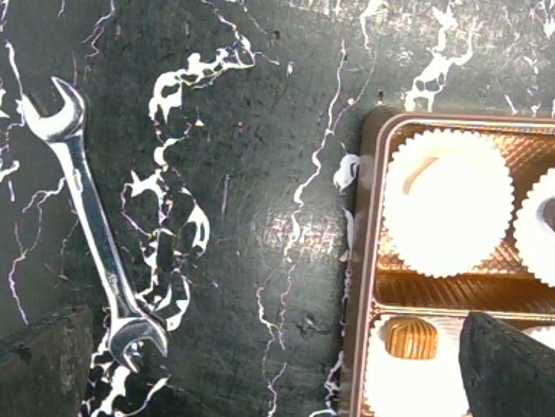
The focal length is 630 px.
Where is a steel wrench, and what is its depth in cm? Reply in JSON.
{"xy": [94, 228], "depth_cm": 35.6}
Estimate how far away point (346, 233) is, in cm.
36.0
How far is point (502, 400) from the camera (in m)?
0.121
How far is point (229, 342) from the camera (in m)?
0.378
